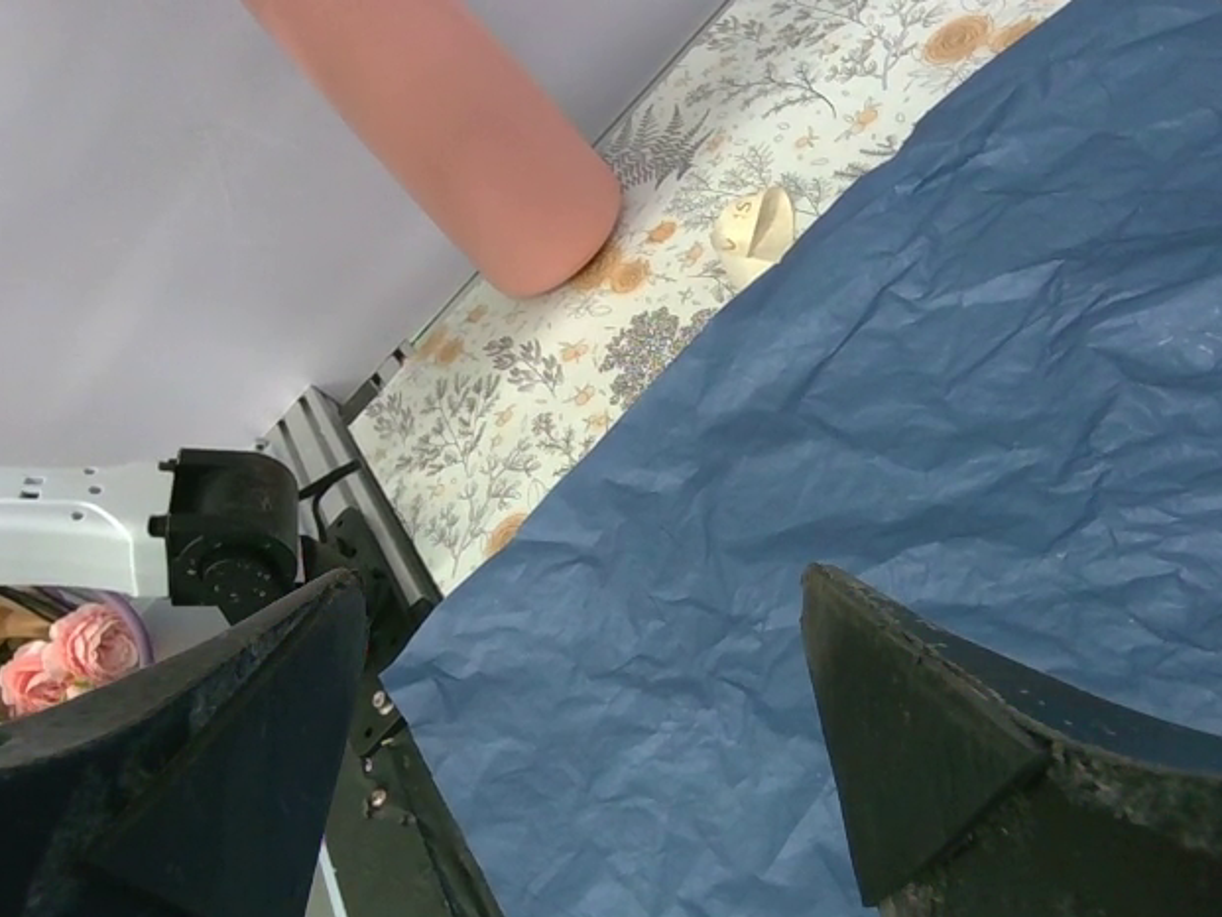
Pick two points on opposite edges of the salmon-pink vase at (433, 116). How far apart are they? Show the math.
Real size ≈ 10.6 cm
Edge pixels: (383, 161), (507, 52)
Size in pixels = √((507 − 383)² + (161 − 52)²) = 165 px
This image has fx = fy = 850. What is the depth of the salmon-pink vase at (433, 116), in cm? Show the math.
Depth = focal length × real size / size in pixels = 850 × 10.6 / 165 = 54.6 cm
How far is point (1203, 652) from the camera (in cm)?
27.7
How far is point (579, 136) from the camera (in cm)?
59.6
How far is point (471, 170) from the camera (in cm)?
55.3
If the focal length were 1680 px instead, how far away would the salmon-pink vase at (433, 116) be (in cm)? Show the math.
Depth = focal length × real size / size in pixels = 1680 × 10.6 / 165 = 107.9 cm
